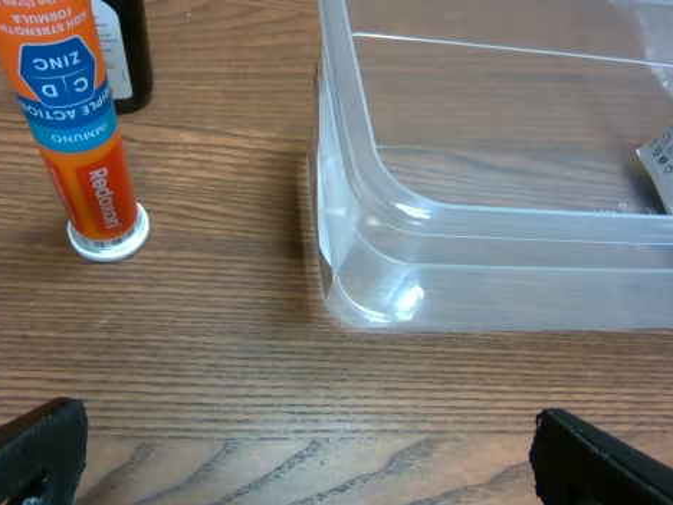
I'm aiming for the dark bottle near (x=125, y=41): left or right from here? Left
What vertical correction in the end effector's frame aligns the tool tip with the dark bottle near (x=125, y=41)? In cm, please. Up 6.9 cm
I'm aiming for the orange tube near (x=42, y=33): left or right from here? Left
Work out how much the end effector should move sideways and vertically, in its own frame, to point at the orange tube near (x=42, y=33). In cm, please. Left 6.7 cm and up 7.2 cm
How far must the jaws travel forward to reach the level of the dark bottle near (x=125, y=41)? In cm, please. 16.7 cm
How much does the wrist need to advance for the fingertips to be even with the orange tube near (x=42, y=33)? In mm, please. 60 mm
